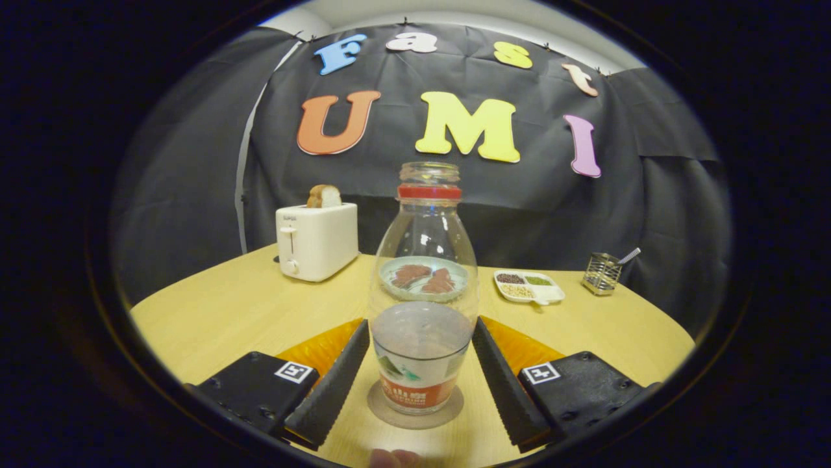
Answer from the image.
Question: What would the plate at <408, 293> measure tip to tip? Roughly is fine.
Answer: Around 4 centimetres long.

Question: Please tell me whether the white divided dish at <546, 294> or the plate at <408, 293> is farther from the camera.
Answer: Farther: the white divided dish

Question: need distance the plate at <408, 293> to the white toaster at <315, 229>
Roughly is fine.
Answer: It comes to 32 centimetres.

